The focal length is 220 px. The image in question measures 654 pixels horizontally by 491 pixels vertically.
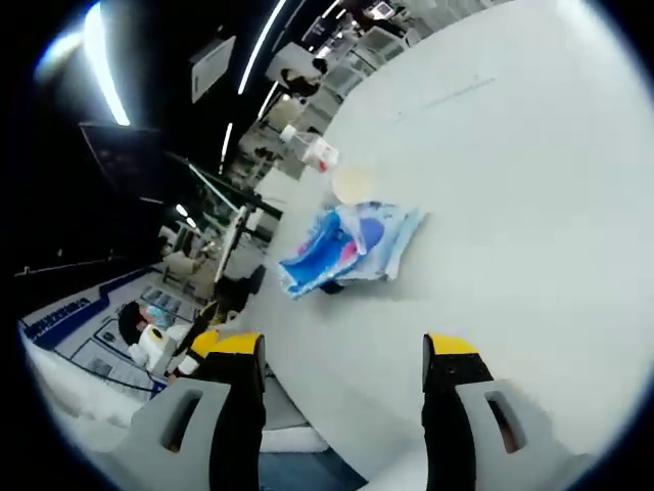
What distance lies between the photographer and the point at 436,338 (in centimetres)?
9.1

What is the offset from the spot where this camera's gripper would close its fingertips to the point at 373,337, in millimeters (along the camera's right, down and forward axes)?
(28, 56, 99)

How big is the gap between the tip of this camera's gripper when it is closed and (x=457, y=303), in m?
0.10

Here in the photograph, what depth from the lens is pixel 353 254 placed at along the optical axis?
258 millimetres

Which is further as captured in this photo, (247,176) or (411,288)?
(247,176)

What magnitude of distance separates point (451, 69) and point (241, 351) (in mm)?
576

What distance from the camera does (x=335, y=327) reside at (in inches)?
11.17

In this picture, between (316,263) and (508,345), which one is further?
(316,263)

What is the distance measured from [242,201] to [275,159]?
15.043ft

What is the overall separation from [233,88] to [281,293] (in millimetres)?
5215

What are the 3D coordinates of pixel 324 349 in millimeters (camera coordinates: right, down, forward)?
(-21, 157, 280)

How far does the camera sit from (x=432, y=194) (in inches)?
9.87

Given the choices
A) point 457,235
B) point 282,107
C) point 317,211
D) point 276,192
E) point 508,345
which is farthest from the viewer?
point 282,107

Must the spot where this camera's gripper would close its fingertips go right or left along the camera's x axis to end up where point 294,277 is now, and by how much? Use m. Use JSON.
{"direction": "left", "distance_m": 0.076}

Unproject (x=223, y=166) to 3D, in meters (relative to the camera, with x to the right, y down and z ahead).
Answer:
(-2.875, -1.808, 4.618)

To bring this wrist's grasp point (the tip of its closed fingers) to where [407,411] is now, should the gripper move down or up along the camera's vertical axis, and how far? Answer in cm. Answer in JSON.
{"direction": "down", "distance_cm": 10.5}

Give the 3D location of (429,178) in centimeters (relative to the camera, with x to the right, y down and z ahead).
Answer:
(12.2, -8.2, 26.7)

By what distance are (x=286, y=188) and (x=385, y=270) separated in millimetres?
2125

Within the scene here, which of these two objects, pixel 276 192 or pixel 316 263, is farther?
pixel 276 192

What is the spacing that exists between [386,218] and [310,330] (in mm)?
213

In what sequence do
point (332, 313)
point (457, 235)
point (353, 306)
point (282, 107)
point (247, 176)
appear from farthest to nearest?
point (247, 176), point (282, 107), point (332, 313), point (353, 306), point (457, 235)

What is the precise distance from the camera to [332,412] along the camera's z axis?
206 mm

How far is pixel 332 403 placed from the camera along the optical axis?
0.704 feet

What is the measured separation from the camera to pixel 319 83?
114.51 inches

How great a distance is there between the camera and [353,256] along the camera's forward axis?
25.6 centimetres

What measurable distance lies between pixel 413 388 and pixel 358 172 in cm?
33.2

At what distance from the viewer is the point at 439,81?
33.8cm
